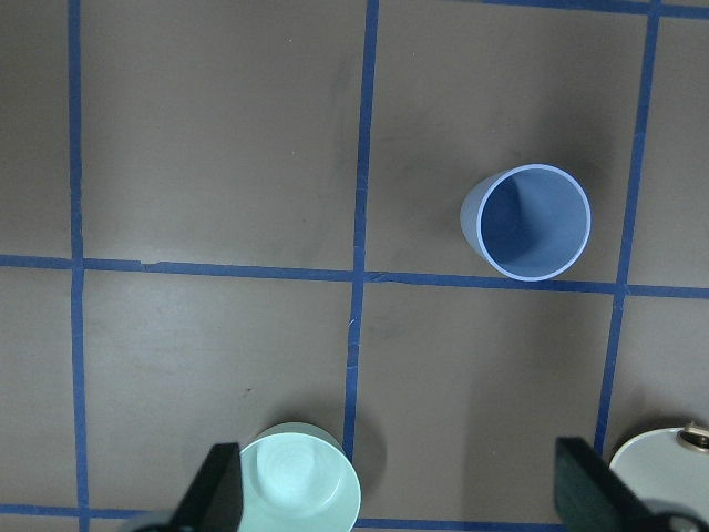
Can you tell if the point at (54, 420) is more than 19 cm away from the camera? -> Yes
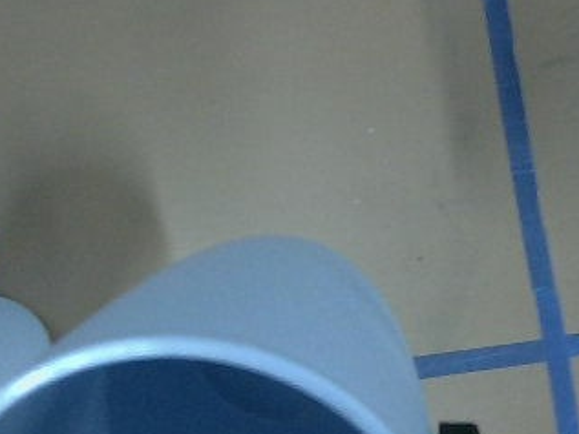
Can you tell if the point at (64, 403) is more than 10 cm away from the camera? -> Yes
